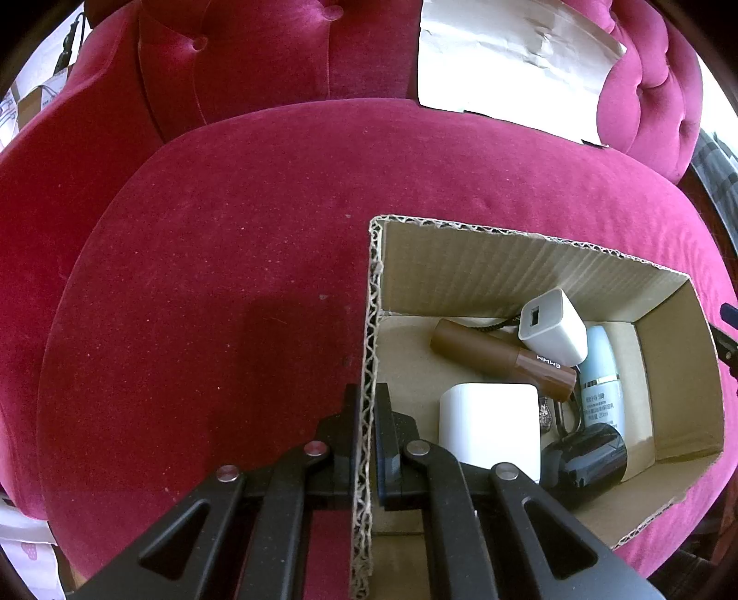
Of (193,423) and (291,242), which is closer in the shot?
(193,423)

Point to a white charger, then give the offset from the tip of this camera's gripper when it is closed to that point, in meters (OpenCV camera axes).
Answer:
[554,333], offset (0.083, -0.029, -0.025)

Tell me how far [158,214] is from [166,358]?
0.15 meters

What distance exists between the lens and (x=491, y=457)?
0.301 feet

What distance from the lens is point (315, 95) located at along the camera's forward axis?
28.8 centimetres

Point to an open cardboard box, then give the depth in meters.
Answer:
(485, 259), 0.104 meters

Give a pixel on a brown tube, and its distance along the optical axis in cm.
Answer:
[498, 358], 11.7 cm

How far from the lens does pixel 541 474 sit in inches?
3.85

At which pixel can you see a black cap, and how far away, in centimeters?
[586, 462], 8.3 centimeters

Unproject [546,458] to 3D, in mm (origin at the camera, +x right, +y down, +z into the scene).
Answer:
(84, 64, 100)

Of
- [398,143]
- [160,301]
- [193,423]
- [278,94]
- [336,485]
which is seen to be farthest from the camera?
[278,94]

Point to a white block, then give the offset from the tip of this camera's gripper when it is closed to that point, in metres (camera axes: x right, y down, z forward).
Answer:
[491, 429], offset (0.050, 0.008, -0.034)

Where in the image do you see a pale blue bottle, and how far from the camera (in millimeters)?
(602, 388), 107 millimeters

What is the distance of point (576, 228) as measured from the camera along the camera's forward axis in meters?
0.18

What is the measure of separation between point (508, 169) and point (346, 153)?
0.480 ft

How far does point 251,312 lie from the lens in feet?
0.49

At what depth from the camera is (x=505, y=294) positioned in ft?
0.41

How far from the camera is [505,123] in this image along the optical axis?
0.25 meters

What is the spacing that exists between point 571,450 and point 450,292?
95 millimetres

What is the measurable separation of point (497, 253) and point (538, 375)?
0.06 metres

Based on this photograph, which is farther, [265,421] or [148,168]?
[148,168]

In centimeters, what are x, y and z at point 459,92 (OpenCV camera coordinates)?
(11.5, -27.4, 24.9)

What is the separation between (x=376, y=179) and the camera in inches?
7.78
